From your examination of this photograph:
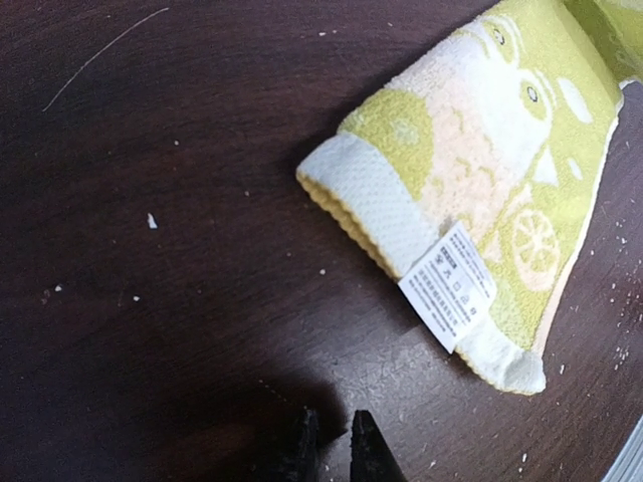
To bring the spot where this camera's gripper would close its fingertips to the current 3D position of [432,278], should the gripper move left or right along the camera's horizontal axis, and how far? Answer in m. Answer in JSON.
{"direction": "right", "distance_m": 0.030}

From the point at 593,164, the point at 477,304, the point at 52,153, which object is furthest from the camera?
the point at 593,164

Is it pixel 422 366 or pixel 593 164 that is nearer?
pixel 422 366

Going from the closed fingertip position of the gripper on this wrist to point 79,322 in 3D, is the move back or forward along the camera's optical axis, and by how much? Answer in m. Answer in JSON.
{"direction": "back", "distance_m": 0.018}

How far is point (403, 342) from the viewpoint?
0.358 feet

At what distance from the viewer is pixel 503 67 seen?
0.429ft

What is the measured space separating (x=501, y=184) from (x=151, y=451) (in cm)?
15.5

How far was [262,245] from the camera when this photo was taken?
0.095 metres

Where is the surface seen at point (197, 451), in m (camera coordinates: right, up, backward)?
(-0.039, -0.059, -0.083)

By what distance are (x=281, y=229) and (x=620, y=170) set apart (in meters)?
0.265

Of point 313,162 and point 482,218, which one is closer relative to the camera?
point 313,162

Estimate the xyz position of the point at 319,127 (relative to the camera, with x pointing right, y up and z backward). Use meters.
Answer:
(-0.003, 0.040, -0.104)

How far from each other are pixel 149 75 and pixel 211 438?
11.2 centimetres

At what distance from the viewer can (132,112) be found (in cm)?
8.4

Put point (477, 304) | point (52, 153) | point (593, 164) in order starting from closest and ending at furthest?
point (52, 153) < point (477, 304) < point (593, 164)

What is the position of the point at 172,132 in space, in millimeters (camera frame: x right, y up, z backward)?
(-46, 35, -88)

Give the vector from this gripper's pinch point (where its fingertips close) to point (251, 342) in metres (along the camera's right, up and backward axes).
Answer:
(-0.023, 0.027, 0.001)

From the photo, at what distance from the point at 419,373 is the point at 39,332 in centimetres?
12.3

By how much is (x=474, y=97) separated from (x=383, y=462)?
0.424ft

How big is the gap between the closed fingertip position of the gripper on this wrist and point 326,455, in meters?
0.014

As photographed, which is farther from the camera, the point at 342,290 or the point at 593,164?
the point at 593,164

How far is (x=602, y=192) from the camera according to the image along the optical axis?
173mm

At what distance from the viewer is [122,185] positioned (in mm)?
82

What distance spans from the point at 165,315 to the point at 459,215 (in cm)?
9.9

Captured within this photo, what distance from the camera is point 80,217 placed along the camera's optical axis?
7.7cm

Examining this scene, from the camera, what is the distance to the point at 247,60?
9.7cm

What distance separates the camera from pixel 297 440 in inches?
2.92
